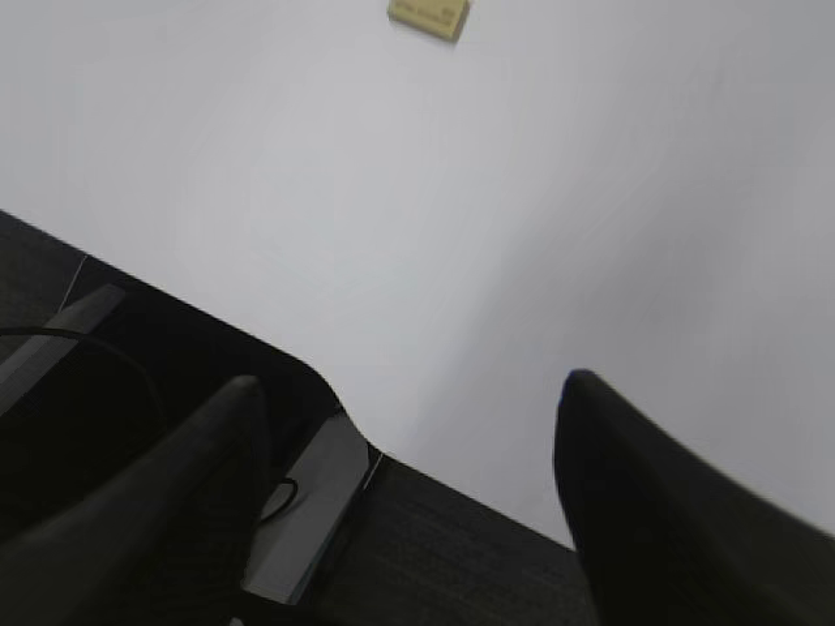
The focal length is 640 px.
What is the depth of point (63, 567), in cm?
6.5
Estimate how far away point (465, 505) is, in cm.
101.7
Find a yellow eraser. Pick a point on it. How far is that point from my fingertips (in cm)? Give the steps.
Where the fingertips would meet: at (414, 423), depth ≈ 12.1 cm
Yellow eraser: at (439, 18), depth ≈ 28.6 cm
Ahead = object depth − fingertip depth = 28.6 − 12.1 = 16.5 cm
Right of the fingertips ≈ 0.9 cm
Down from the fingertips ≈ -14.6 cm
Straight-line distance = √(ahead² + right² + down²) = √(16.5² + 0.9² + (-14.6)²) = 22.1 cm
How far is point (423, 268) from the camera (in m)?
0.31
